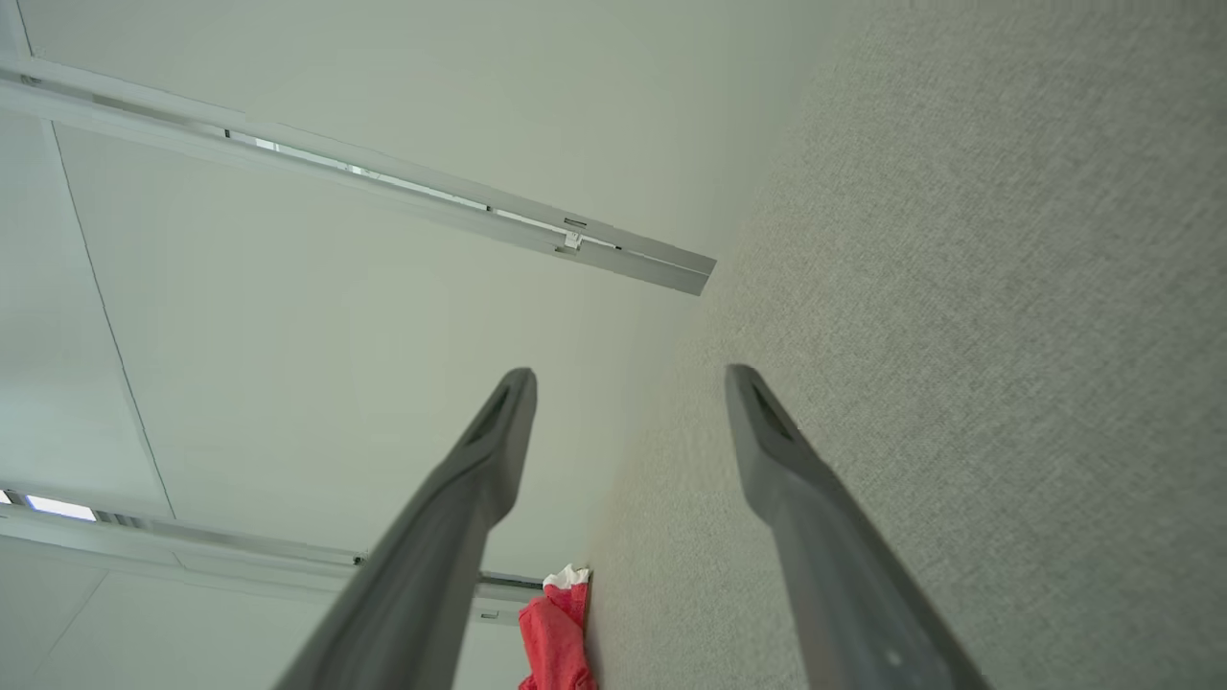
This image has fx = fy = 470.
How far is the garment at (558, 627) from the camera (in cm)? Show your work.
Physical size ≈ 7.1 cm
Edge pixels: (520, 627), (584, 627)
Size in the image = 584 − 520 = 64 px
Depth = focal length × physical size / size in the image = 470 × 7.1 / 64 = 52.1 cm
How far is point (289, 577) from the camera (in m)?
1.189
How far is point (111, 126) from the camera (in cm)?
63.8
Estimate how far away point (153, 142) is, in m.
0.661
